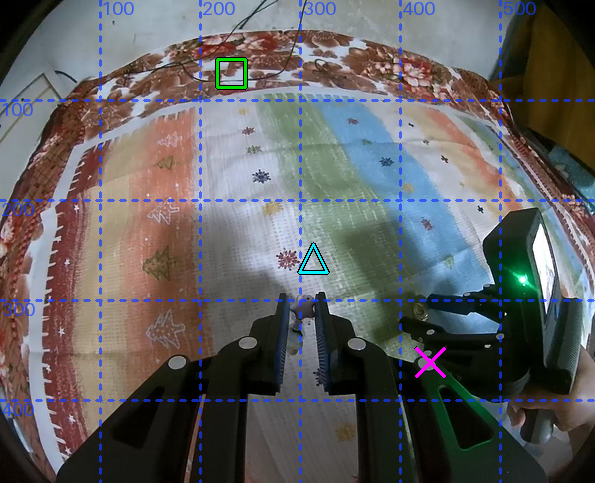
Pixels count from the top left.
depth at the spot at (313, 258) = 22.8cm.
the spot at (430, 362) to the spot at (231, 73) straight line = 64.0cm.
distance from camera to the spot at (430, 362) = 6.1cm.
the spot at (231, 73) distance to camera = 43.2cm.
